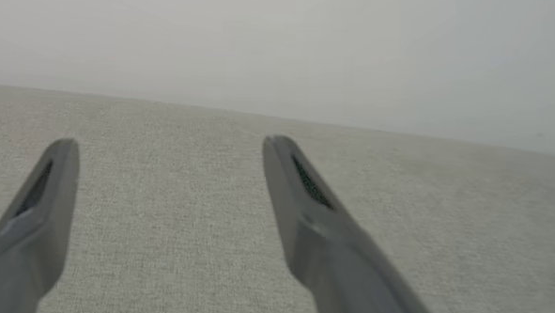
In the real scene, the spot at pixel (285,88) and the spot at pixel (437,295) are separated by 40.4 centimeters, point to point.
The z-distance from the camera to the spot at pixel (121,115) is 42.4 centimeters.
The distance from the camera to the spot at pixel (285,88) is 67.3 centimeters.
